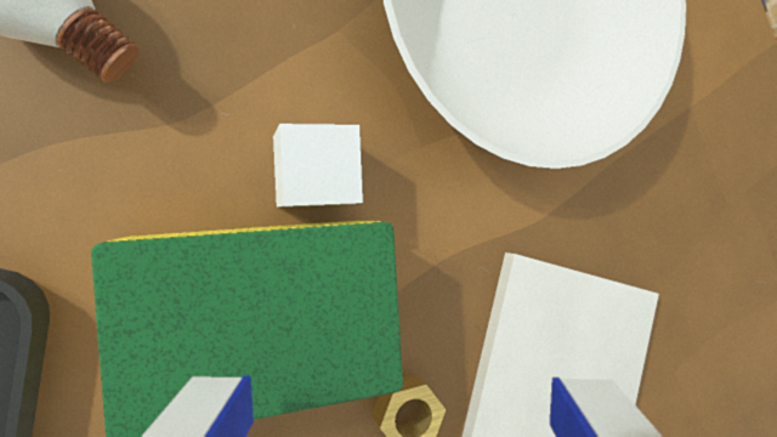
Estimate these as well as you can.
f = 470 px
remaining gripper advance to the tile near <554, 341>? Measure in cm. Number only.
9.7

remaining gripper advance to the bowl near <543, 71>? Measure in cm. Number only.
12.0

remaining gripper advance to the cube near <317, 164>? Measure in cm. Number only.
5.2

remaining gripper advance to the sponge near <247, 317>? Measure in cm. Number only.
2.6

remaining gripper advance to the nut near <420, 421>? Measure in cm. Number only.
7.2

